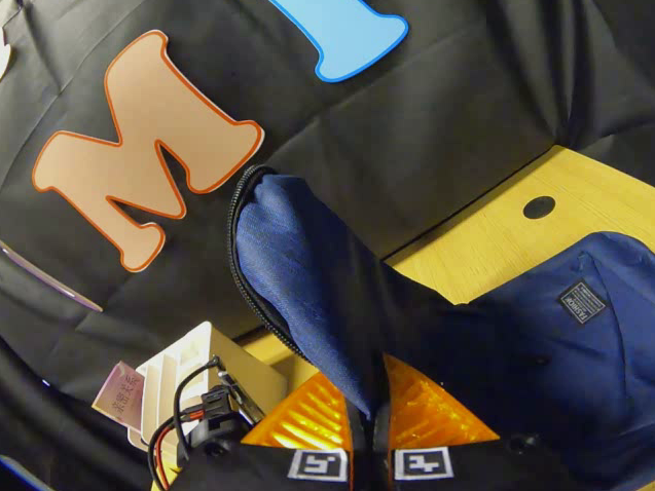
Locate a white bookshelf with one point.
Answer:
(177, 369)

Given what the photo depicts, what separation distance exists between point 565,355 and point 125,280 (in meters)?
0.710

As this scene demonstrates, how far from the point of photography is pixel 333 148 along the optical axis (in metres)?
0.470

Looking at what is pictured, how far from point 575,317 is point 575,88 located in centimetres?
50.0

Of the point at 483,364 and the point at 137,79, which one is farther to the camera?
the point at 137,79

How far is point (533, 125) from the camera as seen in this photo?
471 millimetres

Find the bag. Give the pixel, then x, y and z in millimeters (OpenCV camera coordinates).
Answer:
(618,353), at (237, 114, 182)

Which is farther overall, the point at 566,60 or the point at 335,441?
the point at 566,60

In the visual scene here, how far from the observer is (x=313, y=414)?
9.5 cm

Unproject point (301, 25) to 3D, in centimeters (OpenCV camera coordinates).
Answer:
(-4.8, -33.6, 35.4)

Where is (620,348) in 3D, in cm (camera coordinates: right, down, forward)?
(24.1, 11.0, 18.4)

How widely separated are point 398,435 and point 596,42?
699 millimetres

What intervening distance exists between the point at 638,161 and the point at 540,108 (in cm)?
24.6

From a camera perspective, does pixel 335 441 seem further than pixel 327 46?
No

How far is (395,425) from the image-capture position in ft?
0.289

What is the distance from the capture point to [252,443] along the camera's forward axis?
0.077 meters

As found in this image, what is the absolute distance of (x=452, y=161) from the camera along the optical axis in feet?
1.645

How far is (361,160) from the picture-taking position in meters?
0.487

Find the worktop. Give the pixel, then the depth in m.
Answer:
(639,198), 0.297 m

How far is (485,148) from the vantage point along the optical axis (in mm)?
491
